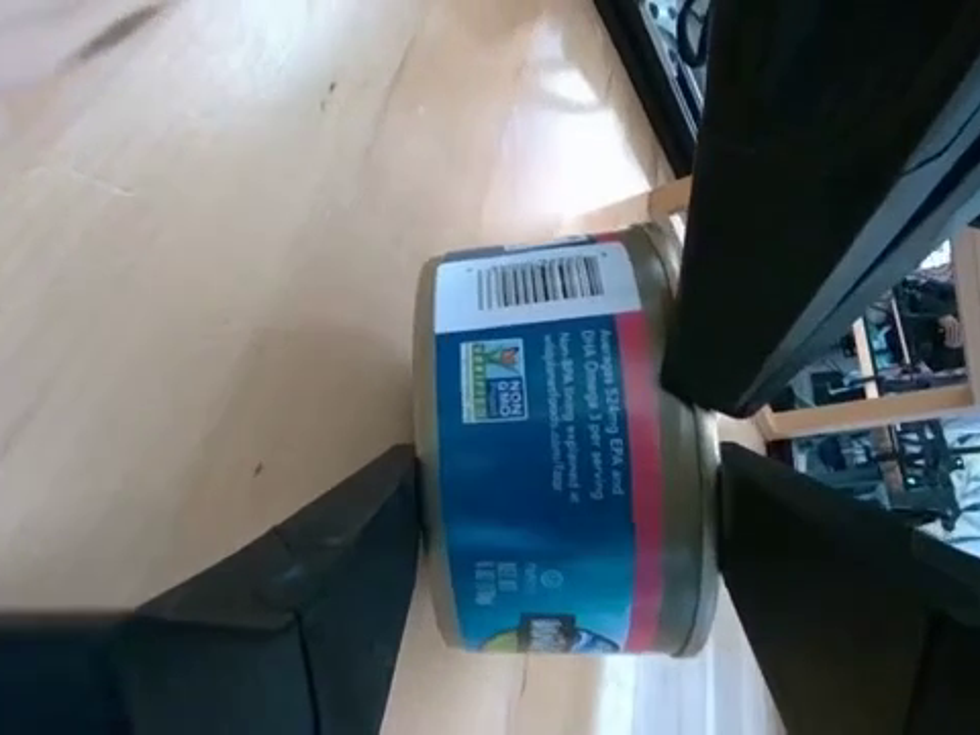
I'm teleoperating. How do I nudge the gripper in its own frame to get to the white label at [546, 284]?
Left by 2mm, up by 31mm, forward by 7mm
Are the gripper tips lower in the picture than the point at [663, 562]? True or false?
False
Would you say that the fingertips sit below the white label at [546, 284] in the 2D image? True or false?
True
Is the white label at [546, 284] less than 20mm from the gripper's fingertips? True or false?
False
